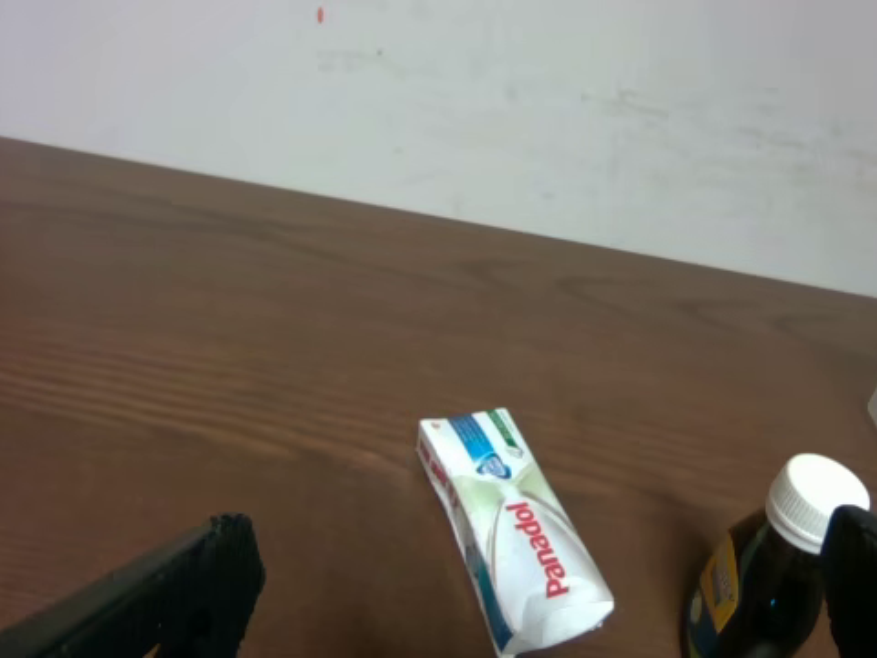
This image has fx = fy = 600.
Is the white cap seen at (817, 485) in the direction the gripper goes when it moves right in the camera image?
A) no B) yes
B
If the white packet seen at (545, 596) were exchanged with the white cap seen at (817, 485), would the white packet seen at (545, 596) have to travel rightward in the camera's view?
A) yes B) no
A
